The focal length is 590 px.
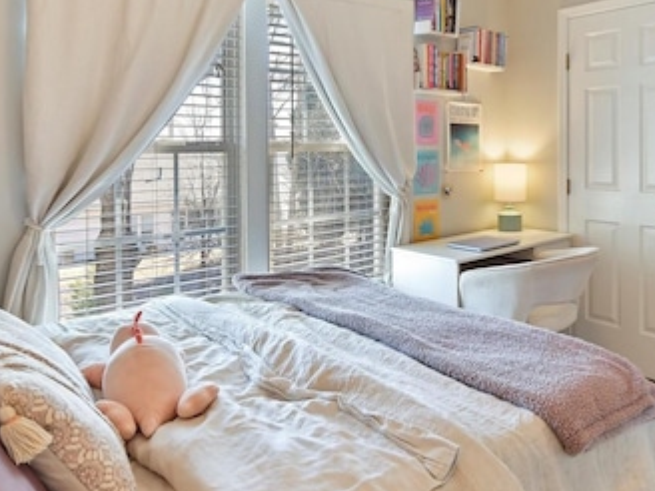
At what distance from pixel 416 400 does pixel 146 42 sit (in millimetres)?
1774

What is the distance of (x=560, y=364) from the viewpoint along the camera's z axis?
159 centimetres

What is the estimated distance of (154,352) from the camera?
1.56 metres

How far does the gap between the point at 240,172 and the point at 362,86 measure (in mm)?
766

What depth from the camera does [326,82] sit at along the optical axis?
288 cm

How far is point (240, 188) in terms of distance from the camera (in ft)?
9.33

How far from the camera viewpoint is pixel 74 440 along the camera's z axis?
1184 mm

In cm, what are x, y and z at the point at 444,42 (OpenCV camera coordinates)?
(72, -125, 344)

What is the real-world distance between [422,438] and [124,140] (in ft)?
5.59

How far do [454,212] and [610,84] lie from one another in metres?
1.19

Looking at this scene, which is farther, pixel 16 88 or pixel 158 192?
pixel 158 192

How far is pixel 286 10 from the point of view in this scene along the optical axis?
8.95ft

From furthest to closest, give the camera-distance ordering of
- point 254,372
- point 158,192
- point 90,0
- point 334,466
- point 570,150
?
point 570,150, point 158,192, point 90,0, point 254,372, point 334,466

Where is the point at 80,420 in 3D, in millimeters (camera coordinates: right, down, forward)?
(-446, 310, 1221)

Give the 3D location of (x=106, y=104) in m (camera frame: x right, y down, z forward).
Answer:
(-0.84, -0.56, 2.34)

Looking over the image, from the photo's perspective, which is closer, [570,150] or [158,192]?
[158,192]

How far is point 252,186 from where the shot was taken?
285cm

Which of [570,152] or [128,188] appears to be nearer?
[128,188]

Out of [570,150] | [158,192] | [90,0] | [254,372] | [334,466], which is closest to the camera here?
[334,466]

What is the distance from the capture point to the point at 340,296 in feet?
7.56

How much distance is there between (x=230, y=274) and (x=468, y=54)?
1.89 metres

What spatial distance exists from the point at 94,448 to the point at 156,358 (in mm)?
363

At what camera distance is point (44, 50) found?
2174 mm
